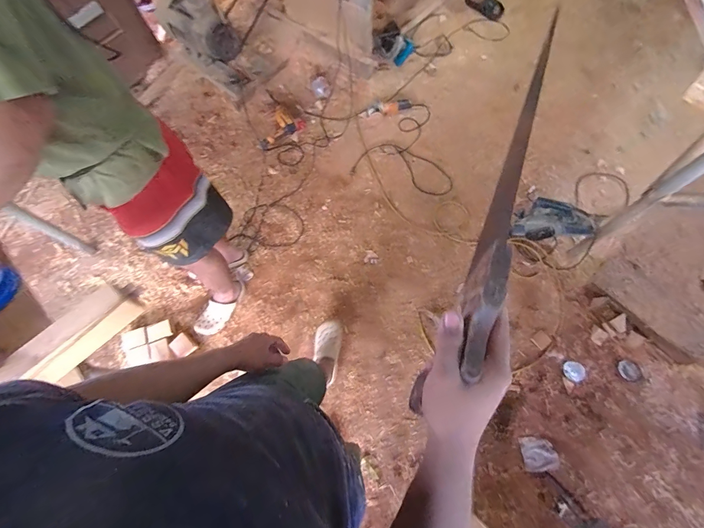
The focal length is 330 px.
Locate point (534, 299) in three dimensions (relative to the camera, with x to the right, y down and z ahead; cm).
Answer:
(84.5, 16.2, 153.2)

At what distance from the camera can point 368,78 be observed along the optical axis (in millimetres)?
1980

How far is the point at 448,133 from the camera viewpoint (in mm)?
1913

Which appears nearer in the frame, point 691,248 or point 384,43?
point 691,248

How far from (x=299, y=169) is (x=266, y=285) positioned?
0.681 metres

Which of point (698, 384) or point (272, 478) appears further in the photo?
point (698, 384)

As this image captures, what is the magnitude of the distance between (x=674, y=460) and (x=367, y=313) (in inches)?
51.59

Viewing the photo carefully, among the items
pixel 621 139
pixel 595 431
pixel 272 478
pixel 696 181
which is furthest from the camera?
pixel 621 139

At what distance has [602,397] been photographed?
1.357 meters

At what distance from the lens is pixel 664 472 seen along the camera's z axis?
4.152 ft

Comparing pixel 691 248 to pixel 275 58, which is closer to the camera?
pixel 691 248

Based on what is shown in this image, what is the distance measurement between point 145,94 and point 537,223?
2.402 meters

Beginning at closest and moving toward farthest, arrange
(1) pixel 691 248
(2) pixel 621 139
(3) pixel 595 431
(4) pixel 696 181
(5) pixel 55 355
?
(5) pixel 55 355, (4) pixel 696 181, (3) pixel 595 431, (1) pixel 691 248, (2) pixel 621 139

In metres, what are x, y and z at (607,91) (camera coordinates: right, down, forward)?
(1.542, -1.043, 2.002)

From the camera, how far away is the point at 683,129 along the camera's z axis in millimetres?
1736

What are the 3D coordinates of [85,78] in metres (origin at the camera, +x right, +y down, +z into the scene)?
(-0.498, -0.347, 0.621)

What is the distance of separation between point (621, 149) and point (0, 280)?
100.30 inches

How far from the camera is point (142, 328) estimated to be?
151.8 centimetres

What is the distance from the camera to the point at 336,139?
188.1 cm

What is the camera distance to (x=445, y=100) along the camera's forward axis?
6.599 ft

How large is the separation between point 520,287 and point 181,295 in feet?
5.324

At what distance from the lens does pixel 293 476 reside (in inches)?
11.96

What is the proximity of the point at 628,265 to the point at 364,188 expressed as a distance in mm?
1297
